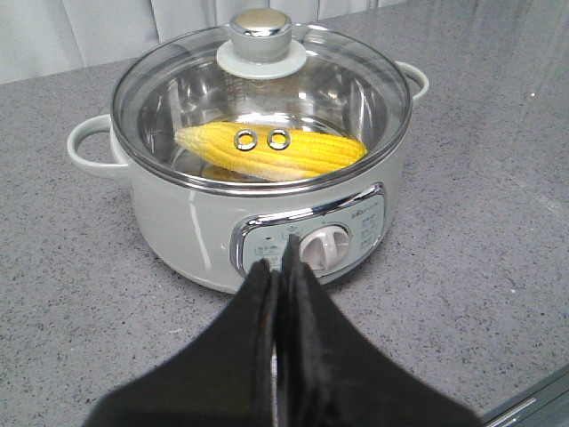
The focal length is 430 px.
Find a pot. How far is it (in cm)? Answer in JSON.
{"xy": [258, 70], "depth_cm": 31.6}
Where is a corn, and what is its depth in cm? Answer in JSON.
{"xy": [315, 153], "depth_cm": 36.6}
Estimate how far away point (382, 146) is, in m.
0.307
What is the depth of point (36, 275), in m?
0.391
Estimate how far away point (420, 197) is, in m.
0.460
